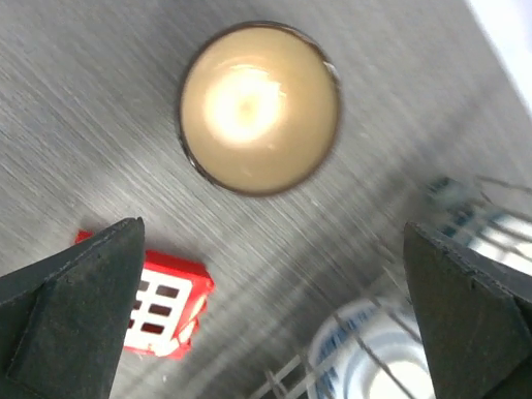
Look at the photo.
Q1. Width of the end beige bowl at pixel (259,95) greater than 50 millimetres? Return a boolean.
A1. True

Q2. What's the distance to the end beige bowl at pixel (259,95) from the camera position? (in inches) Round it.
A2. Approximately 12 inches.

